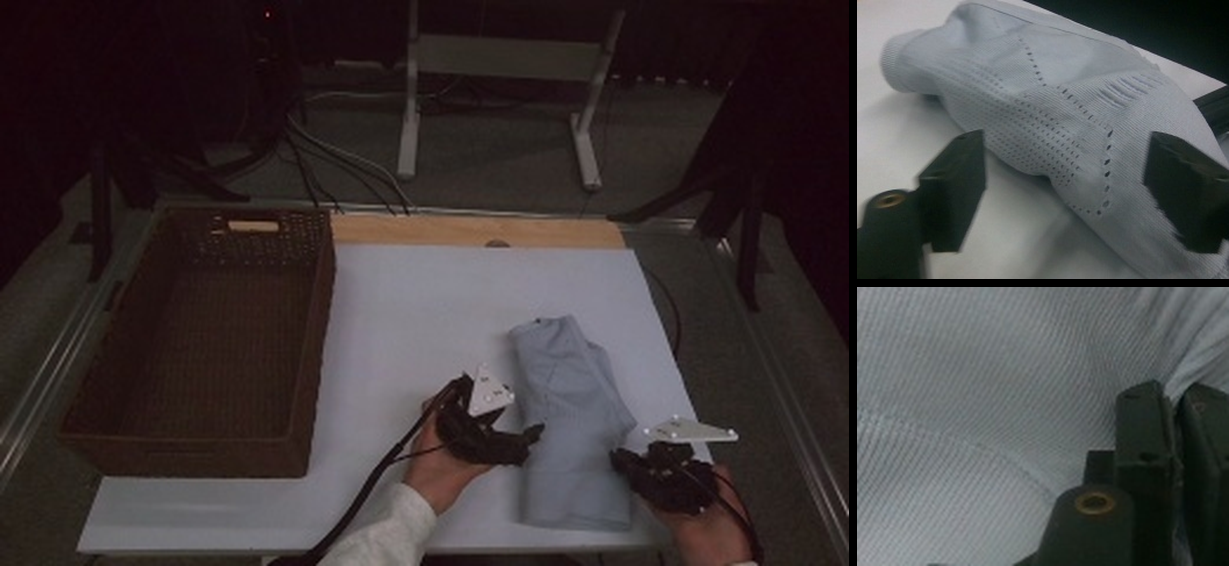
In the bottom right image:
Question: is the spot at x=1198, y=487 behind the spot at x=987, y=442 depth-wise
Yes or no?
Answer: No.

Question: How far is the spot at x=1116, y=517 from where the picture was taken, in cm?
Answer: 6.9 cm.

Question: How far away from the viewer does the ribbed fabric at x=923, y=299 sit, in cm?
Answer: 9.5 cm.

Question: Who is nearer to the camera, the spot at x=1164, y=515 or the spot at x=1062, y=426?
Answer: The spot at x=1164, y=515.

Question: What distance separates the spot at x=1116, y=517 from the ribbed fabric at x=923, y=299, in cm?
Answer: 5.5 cm.

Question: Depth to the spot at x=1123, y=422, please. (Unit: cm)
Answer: 9.2 cm.

